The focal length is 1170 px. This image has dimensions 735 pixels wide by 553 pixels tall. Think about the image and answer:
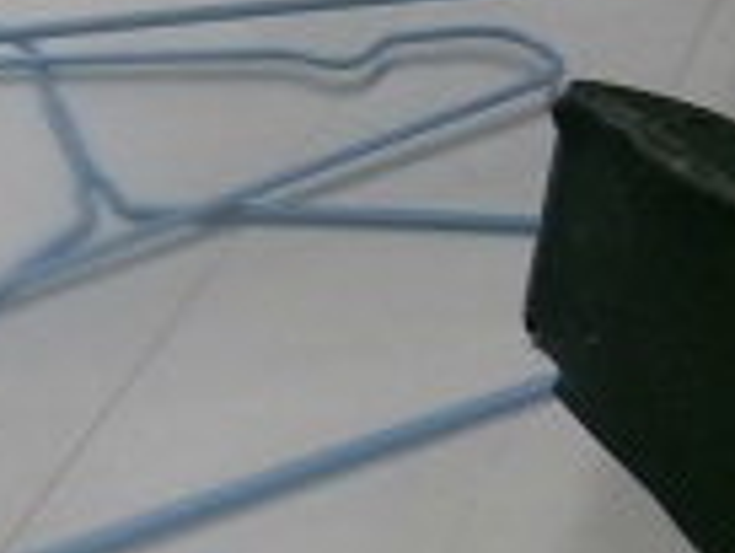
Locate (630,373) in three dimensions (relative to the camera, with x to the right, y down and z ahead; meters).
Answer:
(0.021, 0.008, 0.106)

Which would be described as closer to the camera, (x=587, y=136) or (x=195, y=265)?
(x=587, y=136)

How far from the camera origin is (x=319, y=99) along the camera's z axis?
39.2 cm

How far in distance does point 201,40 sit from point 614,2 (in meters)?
0.150

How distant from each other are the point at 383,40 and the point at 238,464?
0.567 ft

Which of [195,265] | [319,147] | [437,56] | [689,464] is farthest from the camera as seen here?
[437,56]

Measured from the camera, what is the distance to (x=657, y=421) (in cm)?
10.3

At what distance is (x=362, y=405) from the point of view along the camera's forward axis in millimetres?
321

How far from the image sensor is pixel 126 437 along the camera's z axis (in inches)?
11.77

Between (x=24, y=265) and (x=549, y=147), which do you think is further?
(x=549, y=147)

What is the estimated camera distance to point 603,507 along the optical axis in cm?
31.6

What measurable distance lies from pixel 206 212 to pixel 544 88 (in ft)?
0.428

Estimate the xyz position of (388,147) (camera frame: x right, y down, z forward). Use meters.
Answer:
(0.005, -0.041, 0.383)

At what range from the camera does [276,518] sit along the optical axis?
0.966 feet

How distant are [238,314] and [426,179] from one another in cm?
8.2

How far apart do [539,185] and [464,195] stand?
0.082 ft

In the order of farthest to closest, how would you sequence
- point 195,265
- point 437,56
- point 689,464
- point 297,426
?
point 437,56 → point 195,265 → point 297,426 → point 689,464

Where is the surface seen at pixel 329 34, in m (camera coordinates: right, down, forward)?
(-0.014, -0.084, 0.413)

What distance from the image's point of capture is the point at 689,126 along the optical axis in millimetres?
108

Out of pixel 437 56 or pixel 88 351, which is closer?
pixel 88 351

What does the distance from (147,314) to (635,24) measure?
0.216 meters

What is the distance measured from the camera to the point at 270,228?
0.353m

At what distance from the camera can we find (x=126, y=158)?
1.180 feet
